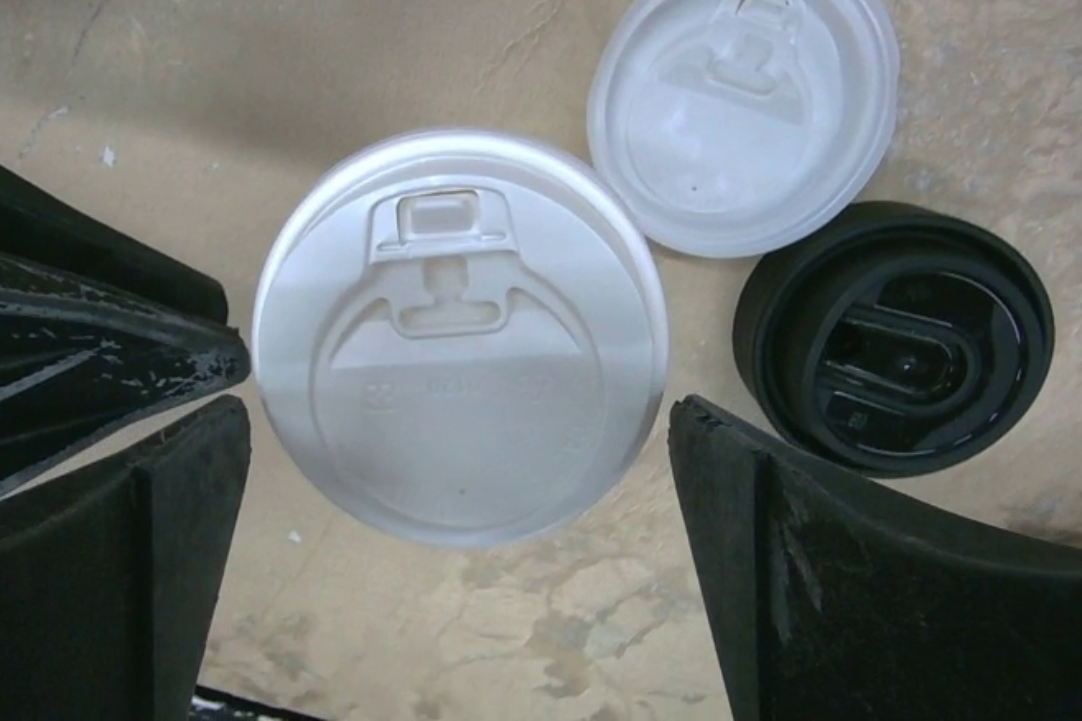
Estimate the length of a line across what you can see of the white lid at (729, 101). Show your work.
True size ≈ 9.1 cm
Opposite edges: (590, 101), (896, 101)
Size in pixels = 896 - 590 = 306 px
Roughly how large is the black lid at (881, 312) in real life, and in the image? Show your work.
True size ≈ 8.5 cm
Opposite edges: (829, 224), (966, 456)
Size in pixels = sqrt((966 - 829)^2 + (456 - 224)^2) = 269 px
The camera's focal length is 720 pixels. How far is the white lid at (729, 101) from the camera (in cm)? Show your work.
Depth = focal length * true size / size in pixels = 720 * 9.1 / 306 = 21.4 cm
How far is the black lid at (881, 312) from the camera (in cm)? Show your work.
Depth = focal length * true size / size in pixels = 720 * 8.5 / 269 = 22.8 cm
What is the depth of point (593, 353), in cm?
13.8
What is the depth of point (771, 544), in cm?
10.0
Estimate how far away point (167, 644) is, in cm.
10.8
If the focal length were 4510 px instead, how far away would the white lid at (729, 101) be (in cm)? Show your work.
Depth = focal length * true size / size in pixels = 4510 * 9.1 / 306 = 134.1 cm
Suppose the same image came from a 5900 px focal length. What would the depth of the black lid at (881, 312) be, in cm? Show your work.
Depth = focal length * true size / size in pixels = 5900 * 8.5 / 269 = 186.4 cm
